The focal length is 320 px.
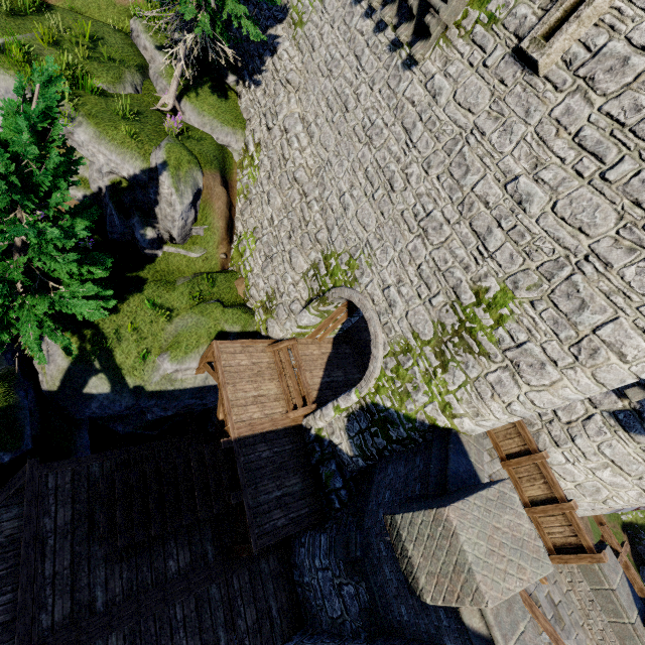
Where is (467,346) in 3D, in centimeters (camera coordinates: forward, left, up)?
(678, -304, -50)

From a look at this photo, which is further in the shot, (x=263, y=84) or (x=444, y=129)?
(x=263, y=84)

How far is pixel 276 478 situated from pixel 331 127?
11.0 meters

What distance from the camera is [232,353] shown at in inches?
424

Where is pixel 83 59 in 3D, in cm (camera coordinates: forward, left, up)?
(1109, 823, 902)

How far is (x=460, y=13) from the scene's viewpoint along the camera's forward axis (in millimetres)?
7047

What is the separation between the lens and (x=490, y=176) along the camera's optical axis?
6.48 m

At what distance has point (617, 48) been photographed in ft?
16.5

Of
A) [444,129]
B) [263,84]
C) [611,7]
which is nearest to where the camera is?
[611,7]

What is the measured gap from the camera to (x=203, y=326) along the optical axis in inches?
460

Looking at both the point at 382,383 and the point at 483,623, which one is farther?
the point at 382,383

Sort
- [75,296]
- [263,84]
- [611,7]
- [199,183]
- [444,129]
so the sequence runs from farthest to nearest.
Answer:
[263,84] > [199,183] > [75,296] > [444,129] > [611,7]

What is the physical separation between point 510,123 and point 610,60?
4.85 ft

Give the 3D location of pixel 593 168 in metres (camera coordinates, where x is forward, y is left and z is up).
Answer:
(5.21, -4.38, 2.49)

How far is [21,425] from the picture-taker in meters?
9.16

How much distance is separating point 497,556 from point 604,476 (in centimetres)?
698

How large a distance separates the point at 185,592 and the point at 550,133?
13.3 metres

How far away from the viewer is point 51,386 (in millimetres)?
10156

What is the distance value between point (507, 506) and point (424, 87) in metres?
9.01

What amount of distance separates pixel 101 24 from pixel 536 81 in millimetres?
16187

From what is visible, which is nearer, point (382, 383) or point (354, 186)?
point (382, 383)

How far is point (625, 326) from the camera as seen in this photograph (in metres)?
4.88

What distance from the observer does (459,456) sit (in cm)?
671
